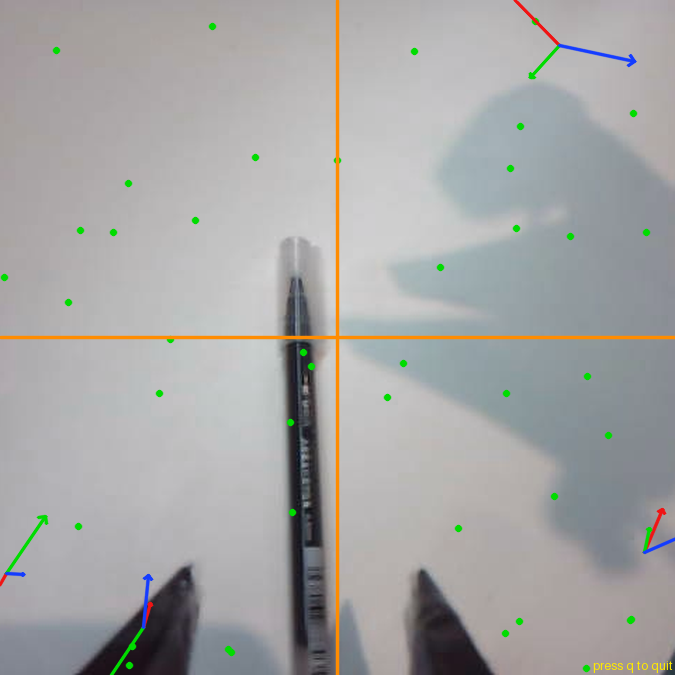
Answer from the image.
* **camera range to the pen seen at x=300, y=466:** 15.7 cm
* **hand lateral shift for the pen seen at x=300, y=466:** left 0.7 cm
